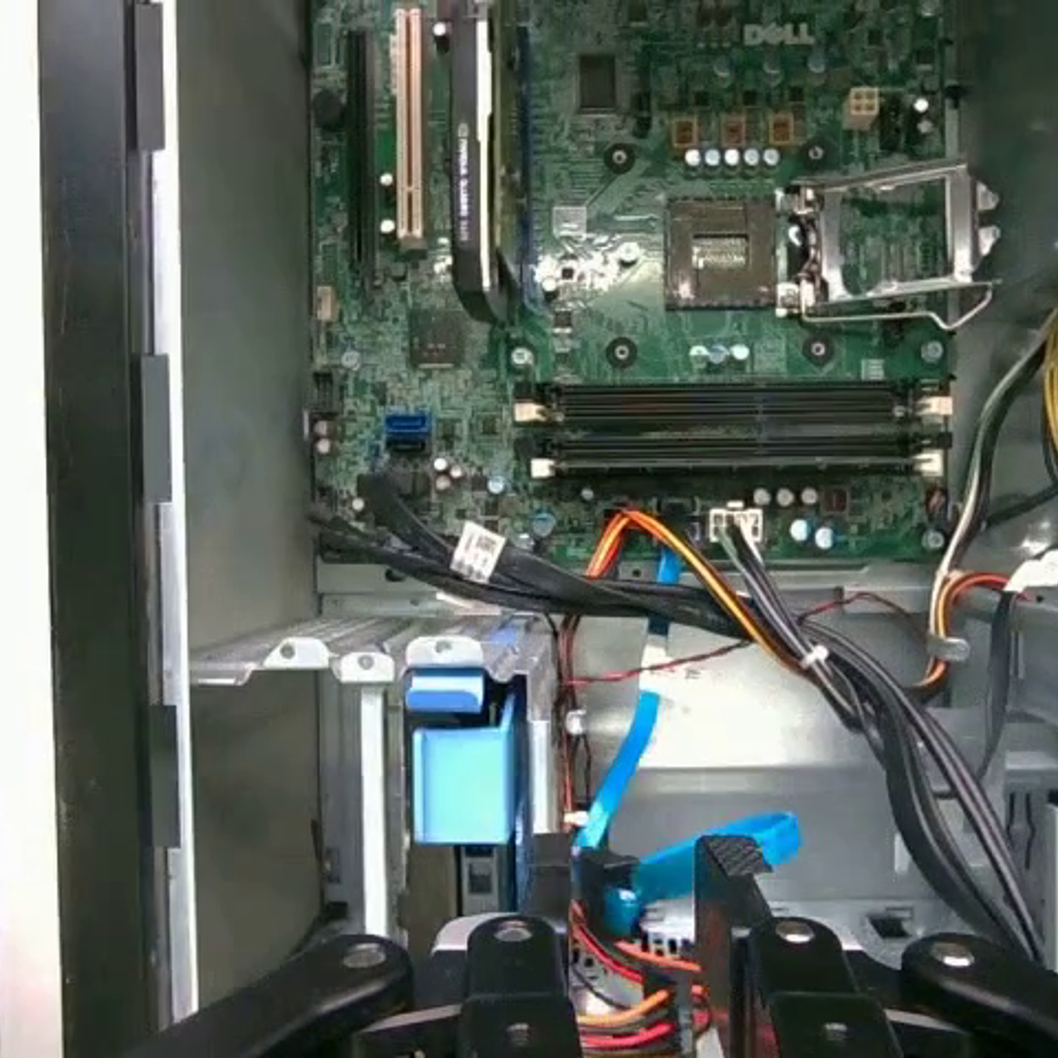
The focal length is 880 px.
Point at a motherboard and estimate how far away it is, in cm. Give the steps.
Position in the image: (646, 252)
Edges: (314, 282), (973, 282)
Size in the image = 973 − 314 = 659 px
Actual size ≈ 24.4 cm
Distance from the camera = focal length × actual size / size in the image = 880 × 24.4 / 659 = 32.6 cm
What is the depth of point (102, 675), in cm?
18.4
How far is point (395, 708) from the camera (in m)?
0.206
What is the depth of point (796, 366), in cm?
33.4
